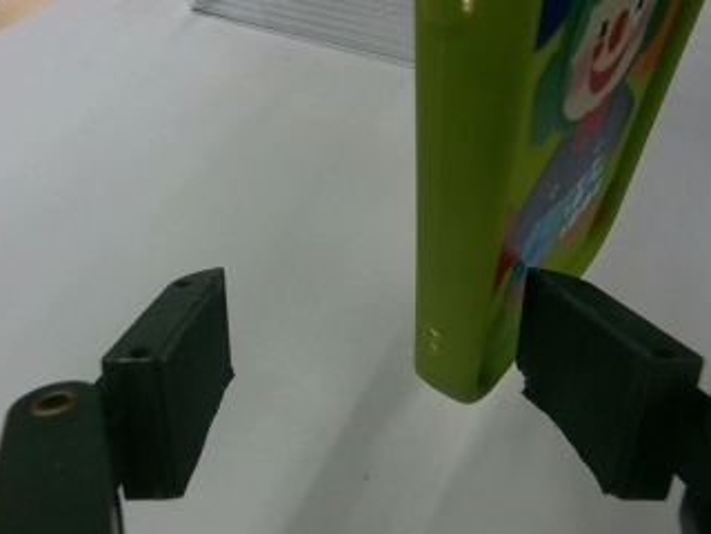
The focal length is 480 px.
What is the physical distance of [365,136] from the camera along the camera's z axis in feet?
0.806

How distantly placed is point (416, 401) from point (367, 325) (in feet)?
0.109

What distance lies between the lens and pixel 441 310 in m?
0.097

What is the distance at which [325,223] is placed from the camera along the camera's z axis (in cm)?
21.1

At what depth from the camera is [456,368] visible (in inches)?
4.10

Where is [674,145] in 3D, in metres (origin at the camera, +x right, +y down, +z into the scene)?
(0.152, -0.058, 0.235)

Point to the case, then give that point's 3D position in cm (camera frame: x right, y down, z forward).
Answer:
(465, 223), at (1.9, -0.7, 8.3)

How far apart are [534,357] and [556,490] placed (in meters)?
0.077

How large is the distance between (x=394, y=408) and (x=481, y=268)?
0.290ft

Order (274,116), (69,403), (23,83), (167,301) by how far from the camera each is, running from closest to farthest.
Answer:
(69,403) → (167,301) → (274,116) → (23,83)

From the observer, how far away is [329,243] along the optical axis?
205 millimetres

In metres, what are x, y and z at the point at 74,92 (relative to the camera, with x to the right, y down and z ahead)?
(-0.166, -0.103, 0.276)

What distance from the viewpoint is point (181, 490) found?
71mm

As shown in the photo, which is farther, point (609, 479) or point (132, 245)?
point (132, 245)

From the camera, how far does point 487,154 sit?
76mm

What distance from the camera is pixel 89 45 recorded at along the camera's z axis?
12.09 inches

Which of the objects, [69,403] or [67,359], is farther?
[67,359]

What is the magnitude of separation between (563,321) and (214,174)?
18.8 centimetres
